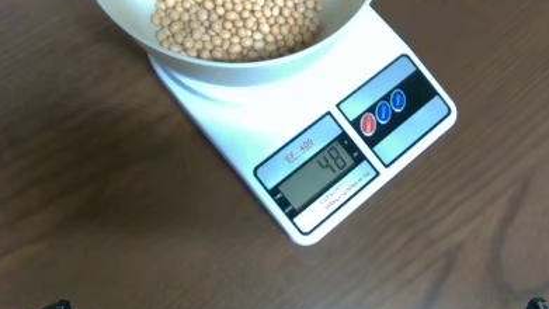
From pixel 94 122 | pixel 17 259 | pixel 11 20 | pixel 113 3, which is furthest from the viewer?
pixel 11 20

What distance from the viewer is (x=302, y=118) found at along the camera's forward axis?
1.001 feet

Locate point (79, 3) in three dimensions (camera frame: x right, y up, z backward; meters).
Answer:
(-0.142, 0.110, -0.347)

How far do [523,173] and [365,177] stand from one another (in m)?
0.121

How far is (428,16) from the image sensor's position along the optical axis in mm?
357

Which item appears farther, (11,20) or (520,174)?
(11,20)

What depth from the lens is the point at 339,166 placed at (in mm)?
301

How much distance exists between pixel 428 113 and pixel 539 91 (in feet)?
0.332

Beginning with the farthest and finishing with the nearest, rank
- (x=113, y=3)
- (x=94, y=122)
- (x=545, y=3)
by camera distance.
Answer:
(x=545, y=3), (x=94, y=122), (x=113, y=3)

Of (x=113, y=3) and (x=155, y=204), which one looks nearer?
(x=113, y=3)

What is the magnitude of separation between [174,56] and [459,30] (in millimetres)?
239

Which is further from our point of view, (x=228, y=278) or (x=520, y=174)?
(x=520, y=174)

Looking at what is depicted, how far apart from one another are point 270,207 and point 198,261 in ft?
0.190

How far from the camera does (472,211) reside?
12.20 inches

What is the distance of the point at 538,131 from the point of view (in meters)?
0.330

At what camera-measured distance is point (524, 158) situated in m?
0.324

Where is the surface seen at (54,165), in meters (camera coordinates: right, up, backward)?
(-0.144, -0.007, -0.309)

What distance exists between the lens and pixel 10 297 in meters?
0.282

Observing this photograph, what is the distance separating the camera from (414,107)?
317 millimetres

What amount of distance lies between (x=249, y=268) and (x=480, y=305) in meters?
0.156

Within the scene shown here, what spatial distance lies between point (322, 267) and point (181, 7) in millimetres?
190

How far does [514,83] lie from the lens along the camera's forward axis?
34.2 cm

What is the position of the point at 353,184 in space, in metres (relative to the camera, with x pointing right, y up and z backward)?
(0.053, -0.020, -0.300)
